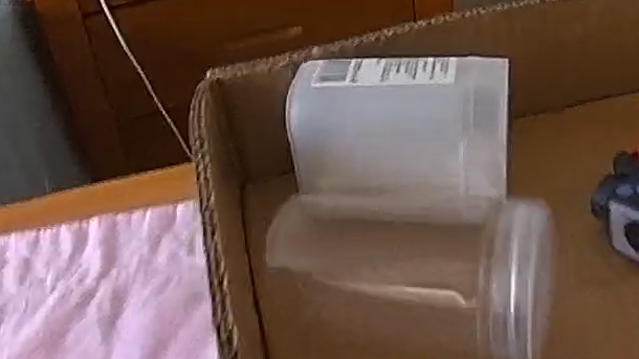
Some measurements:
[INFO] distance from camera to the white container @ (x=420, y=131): 28.8 cm
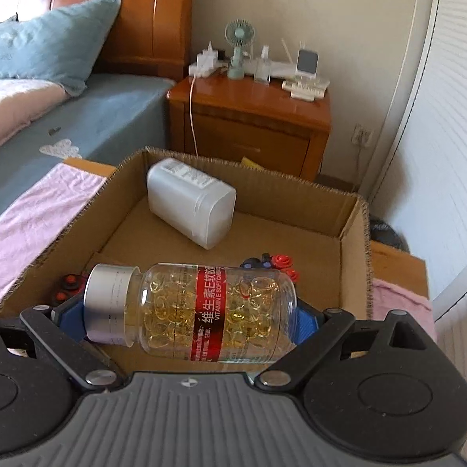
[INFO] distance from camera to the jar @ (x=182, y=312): 10.1 cm
